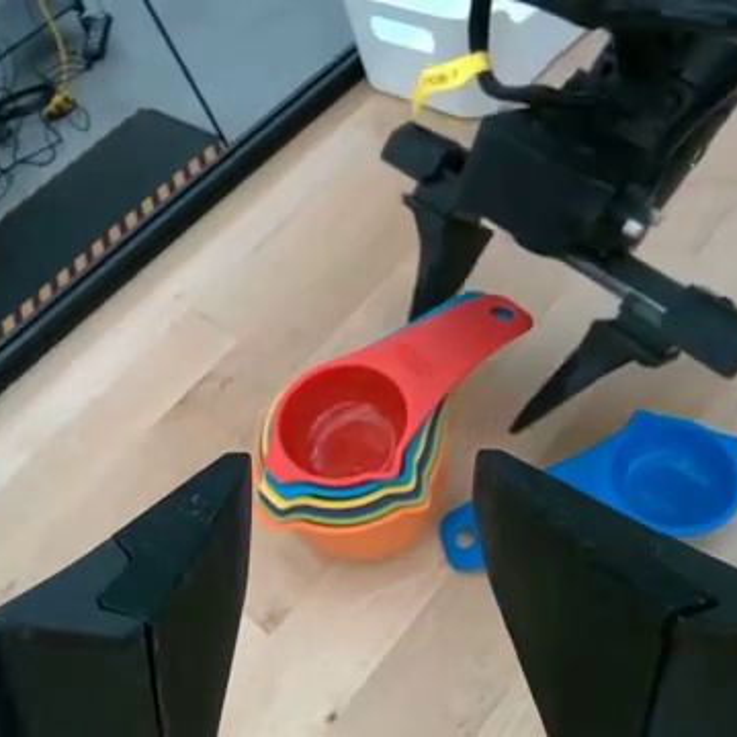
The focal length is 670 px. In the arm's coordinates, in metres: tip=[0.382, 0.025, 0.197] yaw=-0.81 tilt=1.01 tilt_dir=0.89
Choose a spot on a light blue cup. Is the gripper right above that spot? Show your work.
Light blue cup: pixel (666, 471)
Where the gripper would land: (435, 715)
Error right in the picture ~ 0.114 m
Error up in the picture ~ 0.091 m
Picture right, in the arm's axes = (cos(yaw), sin(yaw)) = (cos(-0.81), sin(-0.81)) = (0.689, -0.724)
Picture up, in the arm's axes = (-sin(yaw), cos(yaw)) = (0.724, 0.689)
Move = error right * picture right + error up * picture up = 0.114 * (0.689, -0.724) + 0.091 * (0.724, 0.689) = (0.144, -0.020) m
Goal = tip + move = (0.382, 0.025) + (0.144, -0.020) = (0.526, 0.005) m
Length of the move = sqrt(0.144**2 + (-0.020)**2) = 0.145 m
Lined up (within 0.02 m)? 0.145 >= 0.02, so no
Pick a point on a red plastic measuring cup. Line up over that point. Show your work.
Red plastic measuring cup: pixel (357, 406)
Where the gripper would land: (435, 715)
Error right in the picture ~ -0.019 m
Error up in the picture ~ 0.120 m
Picture right, in the arm's axes = (cos(yaw), sin(yaw)) = (cos(-0.81), sin(-0.81)) = (0.689, -0.724)
Picture up, in the arm's axes = (-sin(yaw), cos(yaw)) = (0.724, 0.689)
Move = error right * picture right + error up * picture up = -0.019 * (0.689, -0.724) + 0.120 * (0.724, 0.689) = (0.074, 0.096) m
Goal = tip + move = (0.382, 0.025) + (0.074, 0.096) = (0.456, 0.121) m
Length of the move = sqrt(0.074**2 + 0.096**2) = 0.121 m
Lined up already (within 0.02 m)? 0.121 >= 0.02, so no
